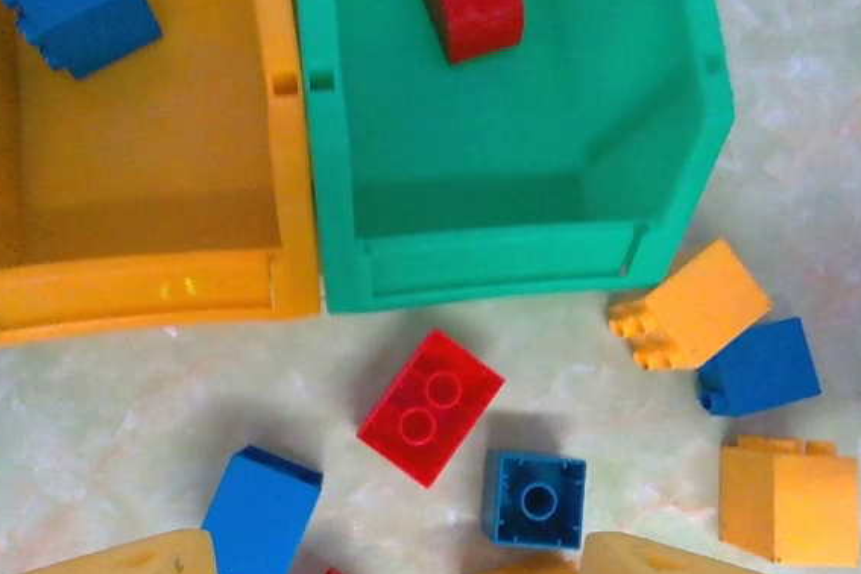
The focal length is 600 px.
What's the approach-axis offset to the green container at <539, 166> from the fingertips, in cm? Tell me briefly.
Close to 17.8 cm.
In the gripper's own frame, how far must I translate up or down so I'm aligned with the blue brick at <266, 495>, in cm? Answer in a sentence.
In the gripper frame, the vertical correction needed to align with the blue brick at <266, 495> is 6.9 cm down.
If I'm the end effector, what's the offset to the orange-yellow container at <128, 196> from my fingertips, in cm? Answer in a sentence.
Head 10.5 cm left, 0.8 cm up and 15.4 cm forward.
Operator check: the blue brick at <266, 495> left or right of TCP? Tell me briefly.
Easy: left.
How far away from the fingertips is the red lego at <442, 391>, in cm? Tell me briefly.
My estimate: 12.2 cm.
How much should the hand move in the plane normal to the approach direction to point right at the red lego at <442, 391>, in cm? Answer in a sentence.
Aligning the claw with the red lego at <442, 391> in the end effector's frame takes 1.6 cm right and 5.0 cm down.
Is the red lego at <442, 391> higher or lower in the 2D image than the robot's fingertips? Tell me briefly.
The red lego at <442, 391> is higher in the 2D image.
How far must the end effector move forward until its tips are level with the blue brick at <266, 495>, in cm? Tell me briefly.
7.6 cm.
